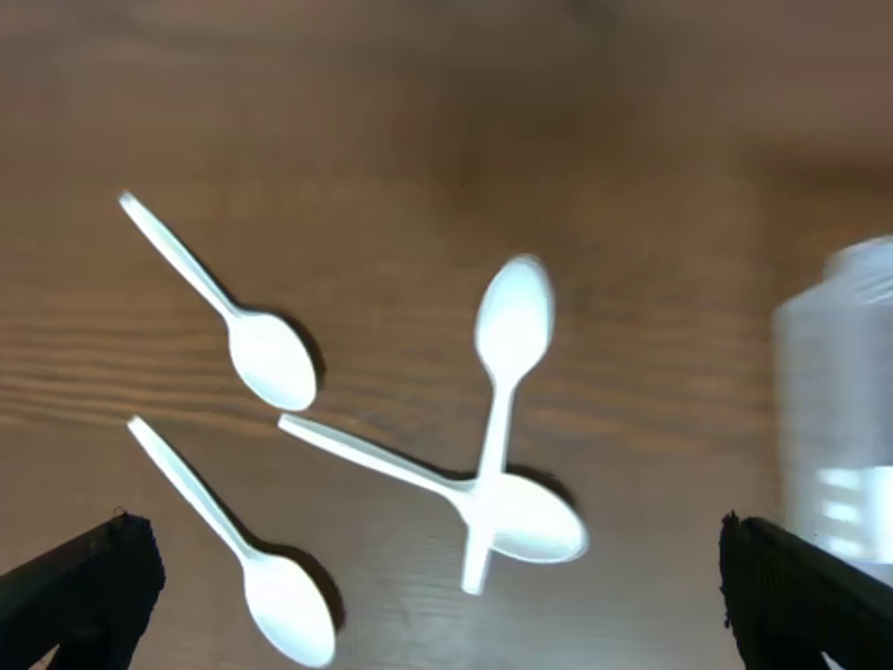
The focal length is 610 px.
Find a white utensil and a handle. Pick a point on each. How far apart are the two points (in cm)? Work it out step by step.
White utensil: at (285, 602), depth ≈ 30.9 cm
Handle: at (173, 468), depth ≈ 33.1 cm
Offset in the image plane ≈ 9.2 cm
Depth offset = 33.1 - 30.9 = 2.2 cm
Distance = √(offset in the image plane² + depth offset²) = √(9.2² + 2.2²) = 9.5 cm
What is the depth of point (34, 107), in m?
0.362
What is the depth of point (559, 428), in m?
0.305
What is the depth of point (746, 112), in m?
0.304
